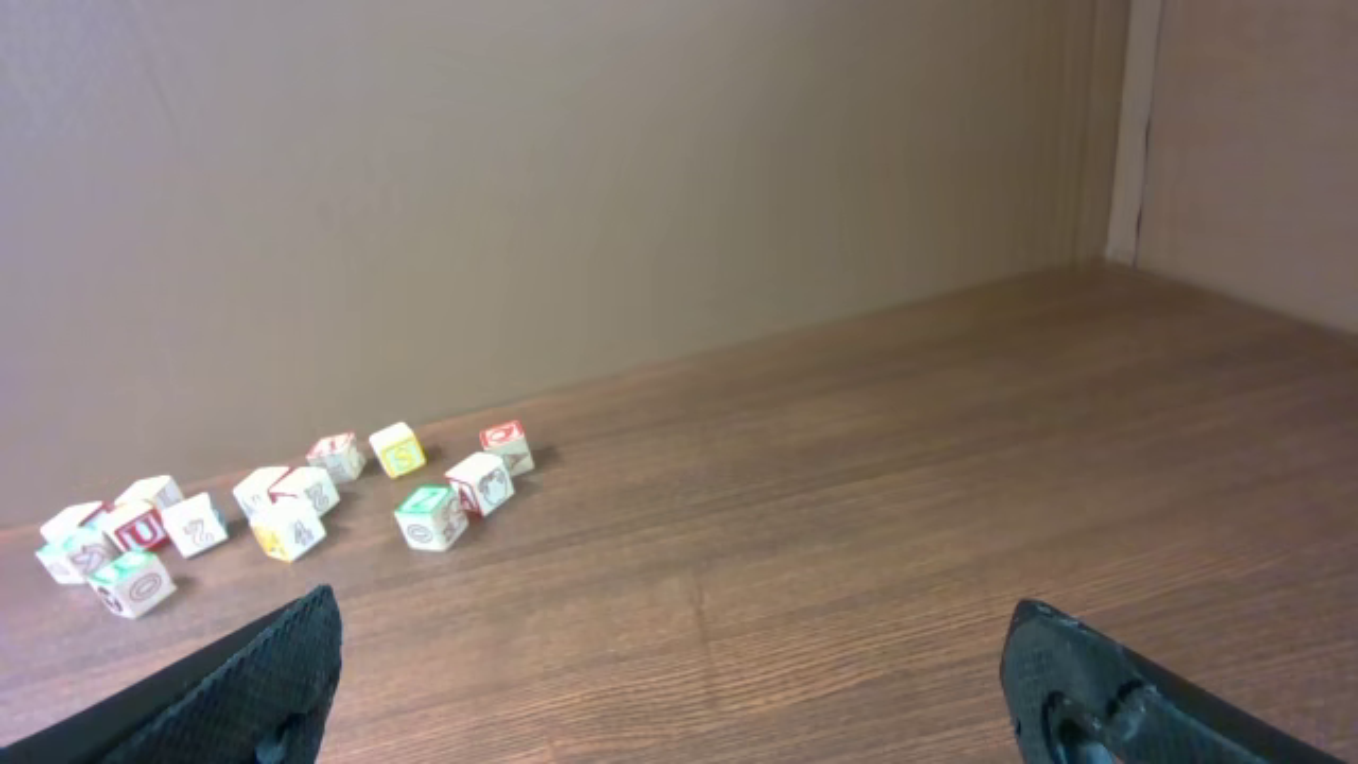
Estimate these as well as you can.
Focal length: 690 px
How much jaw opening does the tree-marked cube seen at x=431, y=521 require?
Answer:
3.7 cm
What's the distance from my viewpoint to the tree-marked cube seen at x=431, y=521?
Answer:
43.0 cm
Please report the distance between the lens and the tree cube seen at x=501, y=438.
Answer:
49.5 cm
